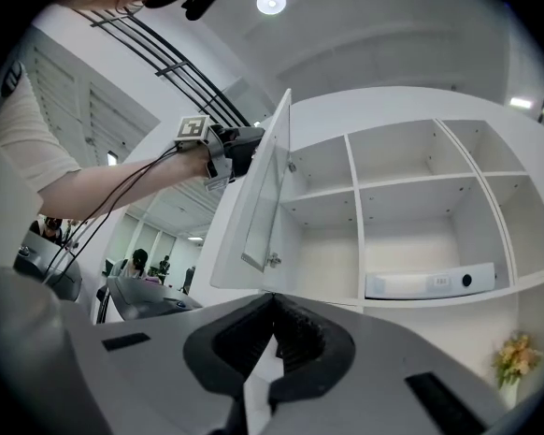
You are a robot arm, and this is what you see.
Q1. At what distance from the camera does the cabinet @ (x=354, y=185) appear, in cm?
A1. 38.0 cm

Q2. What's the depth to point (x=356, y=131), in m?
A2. 0.493 m

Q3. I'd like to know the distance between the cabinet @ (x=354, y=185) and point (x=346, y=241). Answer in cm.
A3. 26.2 cm

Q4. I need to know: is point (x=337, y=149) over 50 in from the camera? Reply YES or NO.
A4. NO

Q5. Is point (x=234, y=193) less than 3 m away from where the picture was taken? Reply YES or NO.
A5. YES

